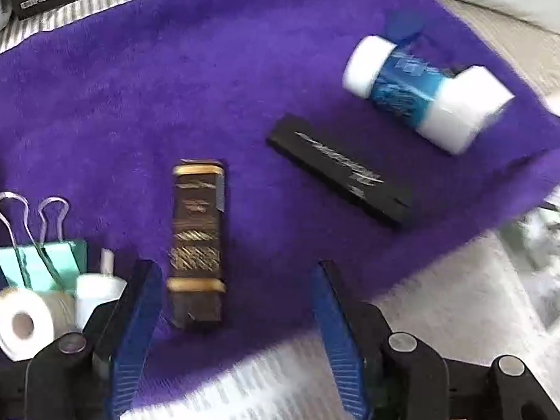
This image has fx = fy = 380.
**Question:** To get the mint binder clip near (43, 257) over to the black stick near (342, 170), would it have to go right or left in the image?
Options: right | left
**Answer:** right

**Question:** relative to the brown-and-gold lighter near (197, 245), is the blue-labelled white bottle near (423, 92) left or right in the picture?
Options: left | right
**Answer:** right

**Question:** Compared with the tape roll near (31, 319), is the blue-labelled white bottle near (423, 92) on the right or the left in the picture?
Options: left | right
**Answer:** right

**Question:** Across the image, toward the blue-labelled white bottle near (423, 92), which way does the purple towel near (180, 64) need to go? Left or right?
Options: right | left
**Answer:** right

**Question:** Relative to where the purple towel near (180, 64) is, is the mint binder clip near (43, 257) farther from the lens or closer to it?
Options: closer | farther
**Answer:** closer

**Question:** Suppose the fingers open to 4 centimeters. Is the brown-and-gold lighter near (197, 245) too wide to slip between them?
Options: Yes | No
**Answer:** No

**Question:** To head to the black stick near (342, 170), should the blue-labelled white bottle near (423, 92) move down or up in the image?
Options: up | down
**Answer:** down

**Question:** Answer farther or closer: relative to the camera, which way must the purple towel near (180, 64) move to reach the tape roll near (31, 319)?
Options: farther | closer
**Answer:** closer

